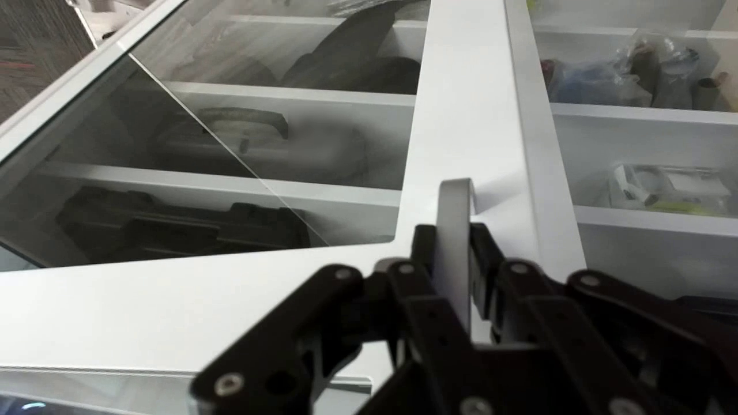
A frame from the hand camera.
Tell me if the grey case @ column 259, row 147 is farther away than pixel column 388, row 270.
Yes.
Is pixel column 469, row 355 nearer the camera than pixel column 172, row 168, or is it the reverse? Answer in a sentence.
Pixel column 469, row 355 is nearer.
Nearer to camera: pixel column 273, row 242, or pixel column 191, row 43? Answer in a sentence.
That would be pixel column 273, row 242.
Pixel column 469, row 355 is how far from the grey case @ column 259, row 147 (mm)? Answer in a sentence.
My estimate is 582 millimetres.
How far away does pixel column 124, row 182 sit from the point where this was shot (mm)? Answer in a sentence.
Pixel column 124, row 182 sits about 530 millimetres away.
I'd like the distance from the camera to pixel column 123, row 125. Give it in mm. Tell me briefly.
639 millimetres or so.
